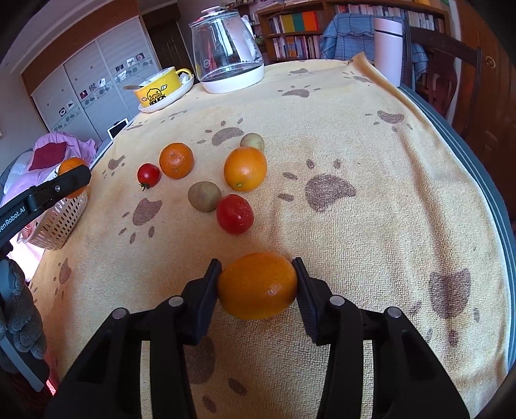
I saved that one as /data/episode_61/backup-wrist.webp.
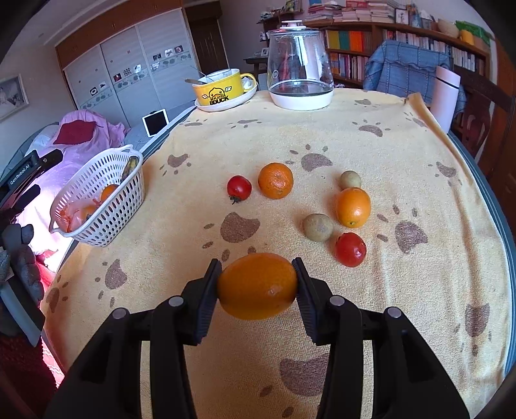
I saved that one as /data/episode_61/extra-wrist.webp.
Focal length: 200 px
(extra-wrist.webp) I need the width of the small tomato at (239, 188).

2.8 cm.

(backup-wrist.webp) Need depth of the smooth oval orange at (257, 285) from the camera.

9.1 cm.

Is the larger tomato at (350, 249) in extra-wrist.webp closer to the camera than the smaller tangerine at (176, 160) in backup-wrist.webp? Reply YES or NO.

YES.

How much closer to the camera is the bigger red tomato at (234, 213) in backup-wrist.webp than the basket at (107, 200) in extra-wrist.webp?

4.4 cm.

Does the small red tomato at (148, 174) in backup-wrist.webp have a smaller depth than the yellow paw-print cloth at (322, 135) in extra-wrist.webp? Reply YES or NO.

YES.

